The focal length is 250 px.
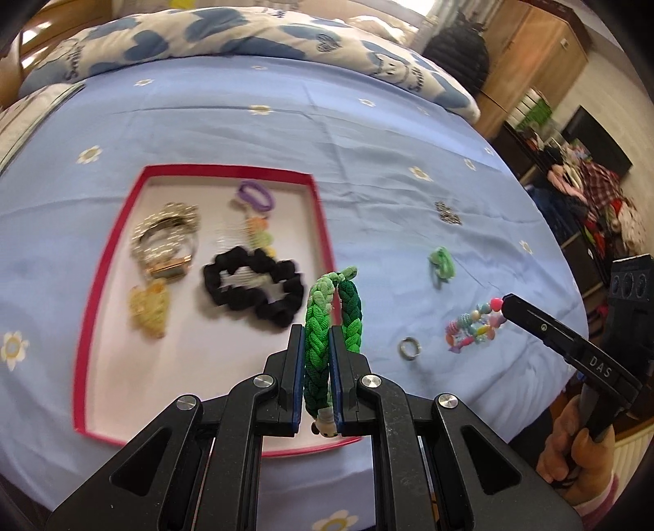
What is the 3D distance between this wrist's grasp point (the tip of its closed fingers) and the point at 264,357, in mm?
80

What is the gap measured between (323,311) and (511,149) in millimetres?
2256

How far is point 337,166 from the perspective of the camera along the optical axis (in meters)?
0.361

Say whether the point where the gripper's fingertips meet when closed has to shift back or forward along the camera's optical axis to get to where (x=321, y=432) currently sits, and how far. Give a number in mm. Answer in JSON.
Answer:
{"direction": "back", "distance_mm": 19}

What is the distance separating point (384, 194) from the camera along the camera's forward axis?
36.2 cm

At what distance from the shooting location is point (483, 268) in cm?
34.5

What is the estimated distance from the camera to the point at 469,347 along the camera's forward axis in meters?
0.253

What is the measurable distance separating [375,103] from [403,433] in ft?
2.515

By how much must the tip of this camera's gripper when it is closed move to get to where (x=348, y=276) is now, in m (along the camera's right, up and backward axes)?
(0.019, 0.031, -0.012)

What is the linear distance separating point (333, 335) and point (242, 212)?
0.657ft

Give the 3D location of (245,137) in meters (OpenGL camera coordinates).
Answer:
(-0.108, 0.203, -0.343)

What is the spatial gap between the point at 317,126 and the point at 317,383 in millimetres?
438

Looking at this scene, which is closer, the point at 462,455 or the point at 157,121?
the point at 462,455

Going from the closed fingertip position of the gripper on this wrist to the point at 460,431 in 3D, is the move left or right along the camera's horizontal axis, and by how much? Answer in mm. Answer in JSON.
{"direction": "right", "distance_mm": 41}

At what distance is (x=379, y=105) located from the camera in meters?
0.595

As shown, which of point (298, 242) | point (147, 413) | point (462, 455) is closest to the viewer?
point (462, 455)

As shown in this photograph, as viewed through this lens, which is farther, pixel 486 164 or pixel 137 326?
pixel 486 164

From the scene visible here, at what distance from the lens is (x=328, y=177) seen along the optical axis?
0.342m

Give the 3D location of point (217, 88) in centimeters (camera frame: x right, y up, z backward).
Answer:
(-21.1, 38.8, -41.2)

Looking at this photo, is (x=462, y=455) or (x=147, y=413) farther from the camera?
(x=147, y=413)

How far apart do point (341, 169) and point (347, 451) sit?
0.356 meters

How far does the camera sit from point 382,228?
31.9 cm

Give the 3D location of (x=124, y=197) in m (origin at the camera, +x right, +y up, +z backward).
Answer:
(-0.227, 0.085, -0.229)

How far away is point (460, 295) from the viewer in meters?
0.295

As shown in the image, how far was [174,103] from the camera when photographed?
35.1cm

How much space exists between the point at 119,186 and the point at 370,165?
38.0 cm

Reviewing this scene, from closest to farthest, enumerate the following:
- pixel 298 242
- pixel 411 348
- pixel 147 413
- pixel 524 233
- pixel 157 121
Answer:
1. pixel 147 413
2. pixel 411 348
3. pixel 298 242
4. pixel 157 121
5. pixel 524 233
